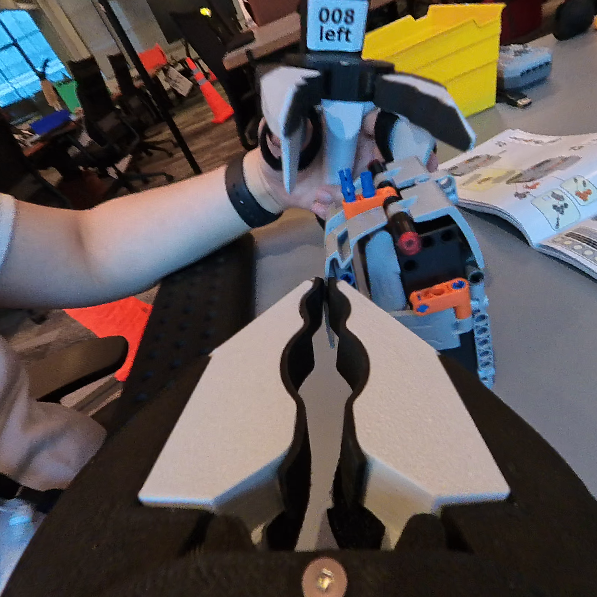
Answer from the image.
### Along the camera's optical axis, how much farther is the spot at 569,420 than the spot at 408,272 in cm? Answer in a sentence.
My estimate is 2.8 centimeters.

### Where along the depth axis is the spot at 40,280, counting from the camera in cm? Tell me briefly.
38.8 centimeters from the camera.

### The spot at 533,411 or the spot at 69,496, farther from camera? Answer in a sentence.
That would be the spot at 533,411.

